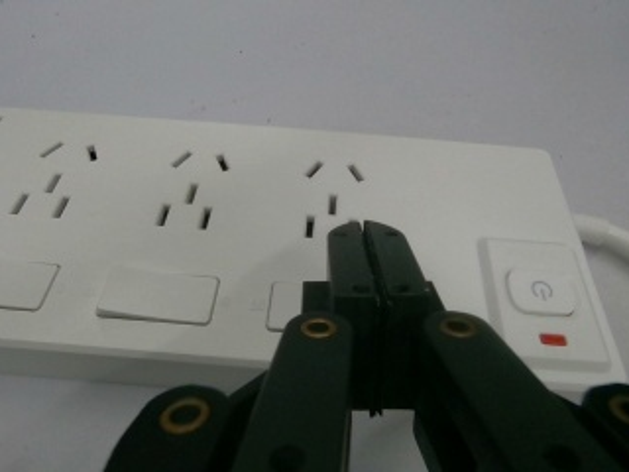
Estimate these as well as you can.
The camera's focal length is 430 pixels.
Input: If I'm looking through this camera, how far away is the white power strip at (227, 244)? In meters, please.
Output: 0.123 m
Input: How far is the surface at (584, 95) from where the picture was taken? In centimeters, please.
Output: 20.9 cm
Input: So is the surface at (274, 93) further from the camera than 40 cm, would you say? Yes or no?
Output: No
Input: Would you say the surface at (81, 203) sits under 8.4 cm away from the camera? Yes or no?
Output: No
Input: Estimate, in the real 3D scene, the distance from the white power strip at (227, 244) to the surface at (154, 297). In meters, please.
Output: 0.024 m
